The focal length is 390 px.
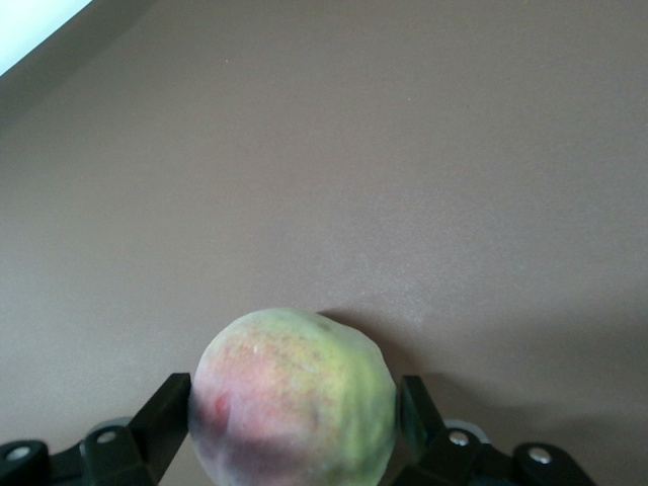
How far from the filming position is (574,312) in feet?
0.475

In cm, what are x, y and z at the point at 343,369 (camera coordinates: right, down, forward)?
(0.5, 3.9, 12.3)

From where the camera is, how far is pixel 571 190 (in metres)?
0.151

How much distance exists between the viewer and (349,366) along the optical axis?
12.4 cm

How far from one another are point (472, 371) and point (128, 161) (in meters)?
0.249

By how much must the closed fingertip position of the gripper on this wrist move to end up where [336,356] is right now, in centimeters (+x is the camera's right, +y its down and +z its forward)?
(1.4, -2.4, -3.9)

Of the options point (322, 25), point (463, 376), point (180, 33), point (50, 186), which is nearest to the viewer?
point (463, 376)

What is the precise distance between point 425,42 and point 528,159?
77 millimetres

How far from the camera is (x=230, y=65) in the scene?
24.0 centimetres

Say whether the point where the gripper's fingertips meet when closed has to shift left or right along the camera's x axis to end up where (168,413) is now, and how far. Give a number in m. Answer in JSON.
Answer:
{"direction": "left", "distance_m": 0.041}

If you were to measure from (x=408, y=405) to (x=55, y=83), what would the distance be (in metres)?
0.368

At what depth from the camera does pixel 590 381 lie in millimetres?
140

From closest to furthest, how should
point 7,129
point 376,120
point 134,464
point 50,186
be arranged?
point 134,464
point 376,120
point 50,186
point 7,129

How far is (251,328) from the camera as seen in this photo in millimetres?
135

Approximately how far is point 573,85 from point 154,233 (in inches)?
9.19

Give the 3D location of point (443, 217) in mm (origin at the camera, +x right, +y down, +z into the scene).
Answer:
(51, -12, 171)

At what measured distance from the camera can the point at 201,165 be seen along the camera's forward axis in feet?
0.779

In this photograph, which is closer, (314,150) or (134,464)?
(134,464)

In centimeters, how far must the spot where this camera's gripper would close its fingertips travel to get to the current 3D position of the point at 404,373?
4.5

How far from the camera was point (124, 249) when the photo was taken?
0.840 feet

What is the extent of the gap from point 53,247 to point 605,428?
1.124ft

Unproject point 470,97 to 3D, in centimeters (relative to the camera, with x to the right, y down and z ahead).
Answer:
(6.4, -6.6, 17.4)

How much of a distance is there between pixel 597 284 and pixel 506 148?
64 millimetres

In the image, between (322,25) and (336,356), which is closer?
(336,356)

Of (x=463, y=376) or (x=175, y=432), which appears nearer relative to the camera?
(x=175, y=432)

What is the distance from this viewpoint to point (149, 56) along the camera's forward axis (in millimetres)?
276

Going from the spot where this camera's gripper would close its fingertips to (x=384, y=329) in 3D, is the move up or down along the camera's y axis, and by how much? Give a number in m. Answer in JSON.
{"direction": "up", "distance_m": 0.022}
